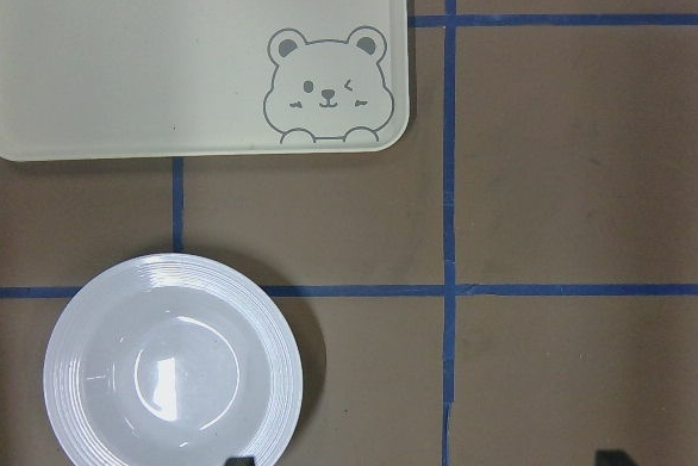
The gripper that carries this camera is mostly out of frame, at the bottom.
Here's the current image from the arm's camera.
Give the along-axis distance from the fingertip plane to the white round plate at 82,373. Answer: 0.315 m along the approach axis.
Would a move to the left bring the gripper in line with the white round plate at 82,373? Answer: yes
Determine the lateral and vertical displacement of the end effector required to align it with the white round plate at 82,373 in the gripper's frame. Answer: Go 0.273 m left and 0.072 m down.
